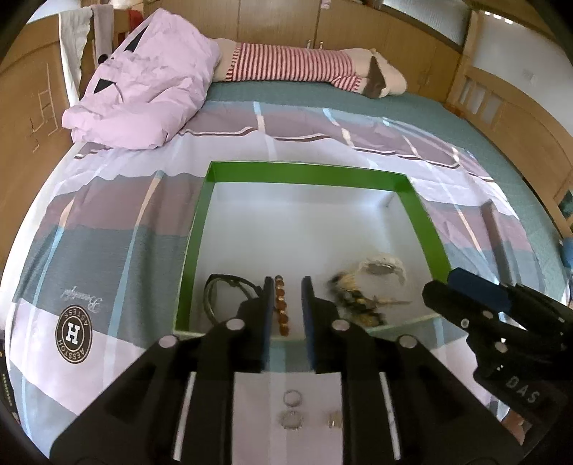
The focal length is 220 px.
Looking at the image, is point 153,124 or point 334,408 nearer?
point 334,408

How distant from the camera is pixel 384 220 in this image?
324 millimetres

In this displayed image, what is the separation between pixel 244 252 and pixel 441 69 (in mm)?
1653

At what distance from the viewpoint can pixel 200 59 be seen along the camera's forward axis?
0.485m

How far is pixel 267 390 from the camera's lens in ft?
0.571

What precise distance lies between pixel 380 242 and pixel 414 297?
0.311 feet

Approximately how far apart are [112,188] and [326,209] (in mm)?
384

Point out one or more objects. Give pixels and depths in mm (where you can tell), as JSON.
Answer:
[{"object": "box", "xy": [308, 175], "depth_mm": 285}, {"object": "bedsheet", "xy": [107, 221], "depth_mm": 269}, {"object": "brown bracelet", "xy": [281, 308]}, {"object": "rings", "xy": [292, 397]}]

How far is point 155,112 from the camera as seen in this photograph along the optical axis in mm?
367

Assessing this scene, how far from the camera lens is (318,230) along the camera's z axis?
29.9 centimetres

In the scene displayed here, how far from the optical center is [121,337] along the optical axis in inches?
7.00

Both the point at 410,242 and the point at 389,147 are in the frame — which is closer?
the point at 410,242

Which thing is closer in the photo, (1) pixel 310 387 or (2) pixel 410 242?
(1) pixel 310 387

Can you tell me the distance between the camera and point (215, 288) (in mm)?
233

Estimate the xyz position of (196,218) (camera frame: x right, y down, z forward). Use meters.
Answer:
(-0.091, -0.010, 0.210)

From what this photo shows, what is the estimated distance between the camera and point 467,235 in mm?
330

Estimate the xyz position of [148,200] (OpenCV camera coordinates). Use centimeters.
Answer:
(-21.2, -4.1, 29.1)

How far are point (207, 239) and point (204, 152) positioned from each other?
220 millimetres
